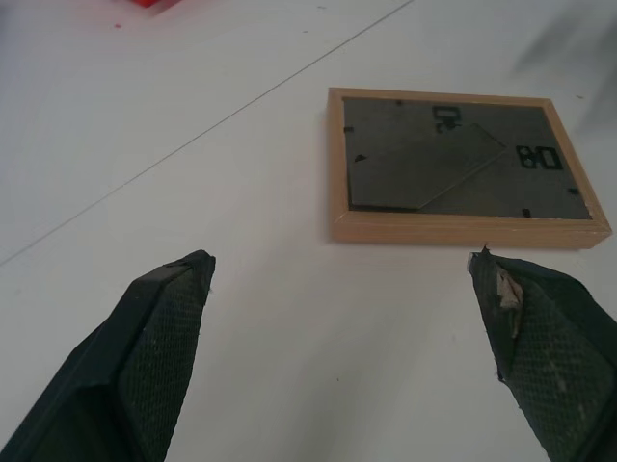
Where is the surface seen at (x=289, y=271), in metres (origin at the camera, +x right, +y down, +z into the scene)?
(-0.011, 0.022, 0.217)

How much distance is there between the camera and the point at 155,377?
0.068 metres

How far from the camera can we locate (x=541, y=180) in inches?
8.87

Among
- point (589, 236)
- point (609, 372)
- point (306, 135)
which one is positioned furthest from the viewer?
point (306, 135)

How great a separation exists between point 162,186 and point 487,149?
207 mm

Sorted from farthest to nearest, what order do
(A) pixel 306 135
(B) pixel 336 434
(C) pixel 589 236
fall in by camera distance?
(A) pixel 306 135
(C) pixel 589 236
(B) pixel 336 434

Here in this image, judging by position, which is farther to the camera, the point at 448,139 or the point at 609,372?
the point at 448,139

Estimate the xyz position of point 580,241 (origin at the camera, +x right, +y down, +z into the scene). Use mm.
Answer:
(160, 5, 221)

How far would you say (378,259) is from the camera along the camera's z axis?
224 millimetres

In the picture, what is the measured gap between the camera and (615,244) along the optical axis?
0.772 ft

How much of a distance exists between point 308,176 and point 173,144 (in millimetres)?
97

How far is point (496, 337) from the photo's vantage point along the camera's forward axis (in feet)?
0.284

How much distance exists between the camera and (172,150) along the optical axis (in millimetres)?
261

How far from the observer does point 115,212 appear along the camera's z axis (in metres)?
0.238

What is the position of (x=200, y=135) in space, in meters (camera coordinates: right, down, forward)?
(-0.077, -0.069, 0.268)

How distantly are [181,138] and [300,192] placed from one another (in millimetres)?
95

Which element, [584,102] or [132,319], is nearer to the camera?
[132,319]

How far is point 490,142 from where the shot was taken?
0.773ft

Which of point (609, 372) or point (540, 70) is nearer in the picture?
point (609, 372)

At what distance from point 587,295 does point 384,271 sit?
5.91 inches

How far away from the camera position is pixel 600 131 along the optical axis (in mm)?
281

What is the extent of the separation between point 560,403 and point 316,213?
183mm
